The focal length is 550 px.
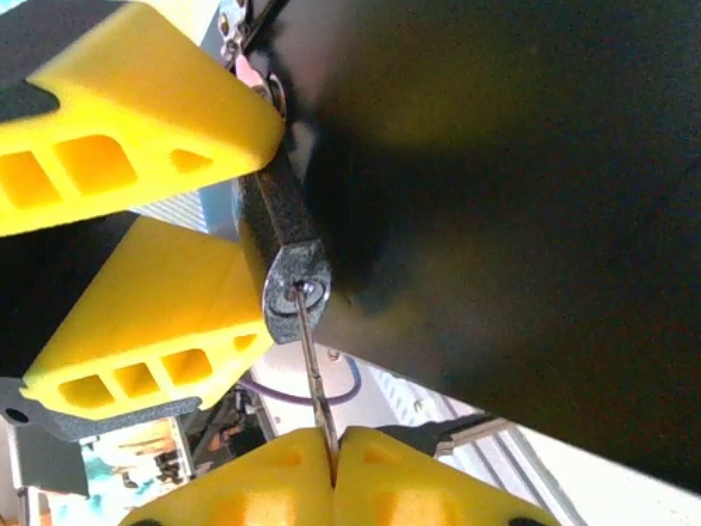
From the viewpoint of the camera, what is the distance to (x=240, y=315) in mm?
117

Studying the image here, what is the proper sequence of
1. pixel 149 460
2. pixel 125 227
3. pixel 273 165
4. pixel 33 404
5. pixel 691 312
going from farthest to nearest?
1. pixel 149 460
2. pixel 125 227
3. pixel 33 404
4. pixel 273 165
5. pixel 691 312

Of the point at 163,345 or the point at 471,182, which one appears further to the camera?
the point at 163,345

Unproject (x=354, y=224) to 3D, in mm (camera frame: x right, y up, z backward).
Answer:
(1, 7, -95)

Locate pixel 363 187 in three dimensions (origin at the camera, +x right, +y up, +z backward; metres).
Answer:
(0.002, 0.012, -0.089)

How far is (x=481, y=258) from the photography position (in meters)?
0.07

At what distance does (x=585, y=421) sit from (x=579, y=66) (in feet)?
0.11

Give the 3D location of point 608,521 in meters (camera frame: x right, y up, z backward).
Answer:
(0.138, -0.138, -0.303)

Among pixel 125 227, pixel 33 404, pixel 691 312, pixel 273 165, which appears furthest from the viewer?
pixel 125 227

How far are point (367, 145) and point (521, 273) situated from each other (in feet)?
0.12

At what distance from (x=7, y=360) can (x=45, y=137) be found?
63 mm

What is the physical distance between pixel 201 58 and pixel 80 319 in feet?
0.22

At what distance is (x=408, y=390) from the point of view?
480 millimetres

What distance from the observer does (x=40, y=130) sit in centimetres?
8.1

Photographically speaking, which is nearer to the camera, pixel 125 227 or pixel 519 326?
pixel 519 326

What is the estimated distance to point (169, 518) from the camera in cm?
6.4

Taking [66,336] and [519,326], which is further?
[66,336]

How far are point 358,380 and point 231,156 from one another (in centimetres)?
45.0

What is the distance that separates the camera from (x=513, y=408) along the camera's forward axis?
2.61 inches

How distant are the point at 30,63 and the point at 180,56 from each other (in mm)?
25

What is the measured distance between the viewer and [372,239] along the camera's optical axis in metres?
0.09

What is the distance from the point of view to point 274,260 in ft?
0.31

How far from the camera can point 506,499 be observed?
0.226ft
